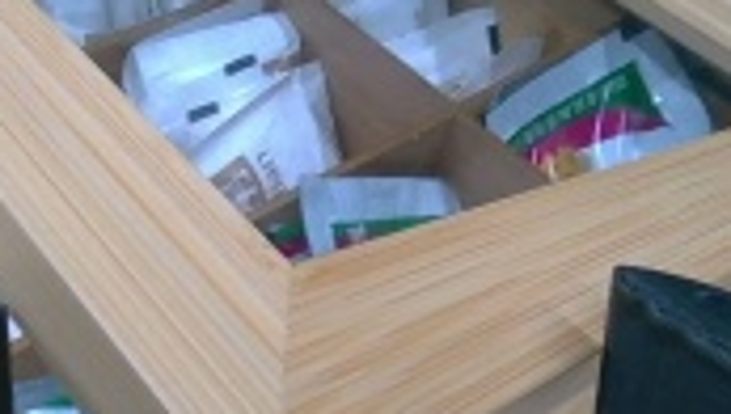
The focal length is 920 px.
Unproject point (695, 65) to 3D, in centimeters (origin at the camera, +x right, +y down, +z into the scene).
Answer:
(8.8, -3.8, 26.7)

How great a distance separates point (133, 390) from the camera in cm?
8.2

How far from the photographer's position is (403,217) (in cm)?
22.4

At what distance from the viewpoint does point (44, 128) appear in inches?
3.98

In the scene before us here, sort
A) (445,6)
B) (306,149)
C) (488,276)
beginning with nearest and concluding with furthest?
(488,276), (306,149), (445,6)

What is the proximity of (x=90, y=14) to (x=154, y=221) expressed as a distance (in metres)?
0.186

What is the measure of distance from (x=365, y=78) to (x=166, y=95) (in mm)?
54

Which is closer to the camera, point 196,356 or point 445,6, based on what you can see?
point 196,356

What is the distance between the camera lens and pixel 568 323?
0.113 metres

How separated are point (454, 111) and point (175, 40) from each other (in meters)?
0.076

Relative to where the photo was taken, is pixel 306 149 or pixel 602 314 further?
pixel 306 149

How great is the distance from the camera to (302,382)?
87 mm

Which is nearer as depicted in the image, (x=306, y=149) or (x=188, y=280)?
(x=188, y=280)

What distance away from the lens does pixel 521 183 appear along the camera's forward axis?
227 millimetres

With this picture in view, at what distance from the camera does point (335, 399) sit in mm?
87

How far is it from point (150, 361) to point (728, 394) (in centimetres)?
5.0

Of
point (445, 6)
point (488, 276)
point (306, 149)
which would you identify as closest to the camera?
point (488, 276)

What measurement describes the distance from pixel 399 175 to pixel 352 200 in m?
0.024

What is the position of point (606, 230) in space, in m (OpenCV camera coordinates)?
(0.036, 0.004, 0.146)

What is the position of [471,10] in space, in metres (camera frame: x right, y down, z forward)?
(0.032, -0.062, 0.306)

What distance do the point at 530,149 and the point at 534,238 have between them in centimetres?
11.4

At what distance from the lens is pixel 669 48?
270 millimetres

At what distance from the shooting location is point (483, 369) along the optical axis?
9.8 cm
